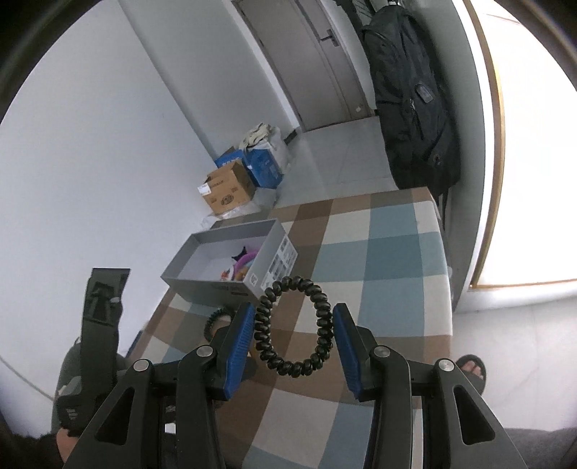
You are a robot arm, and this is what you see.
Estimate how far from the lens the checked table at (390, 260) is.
23 cm.

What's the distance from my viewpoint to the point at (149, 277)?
97 cm.

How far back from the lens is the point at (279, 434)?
14 cm.

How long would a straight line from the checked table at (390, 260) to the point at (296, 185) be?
128 cm.

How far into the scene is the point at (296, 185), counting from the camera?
142 cm.

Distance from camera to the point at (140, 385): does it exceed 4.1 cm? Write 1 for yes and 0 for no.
1

